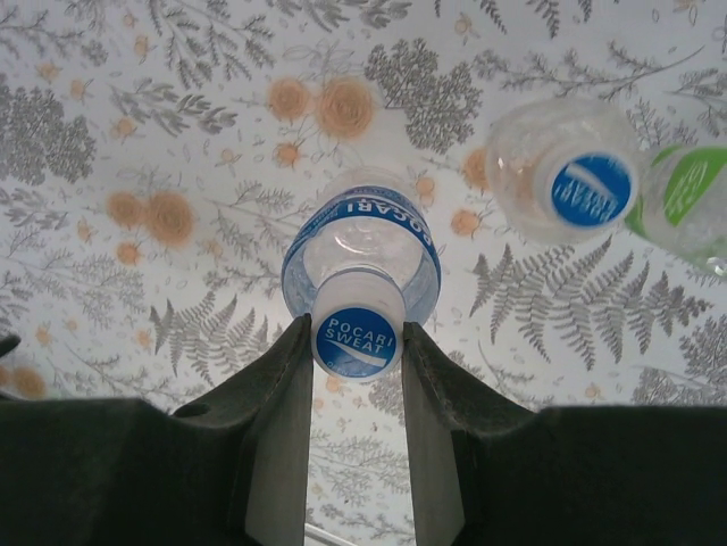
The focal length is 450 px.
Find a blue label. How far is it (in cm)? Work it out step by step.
Pixel: (592, 188)
Endpoints: (591, 155), (591, 225)
Size in pixels = 225 − 155 = 70 px
Physical size ≈ 2.3 cm
Depth = focal length × physical size ÷ size in pixels = 450 × 2.3 ÷ 70 = 14.8 cm
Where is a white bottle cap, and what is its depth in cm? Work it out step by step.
Pixel: (359, 309)
Endpoints: (313, 322), (402, 327)
Size in pixels = √((402 − 313)² + (327 − 322)²) = 89 px
Physical size ≈ 2.8 cm
Depth = focal length × physical size ÷ size in pixels = 450 × 2.8 ÷ 89 = 14.2 cm
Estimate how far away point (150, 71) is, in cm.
33.4
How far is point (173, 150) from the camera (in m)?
0.350
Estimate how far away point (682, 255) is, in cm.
20.8
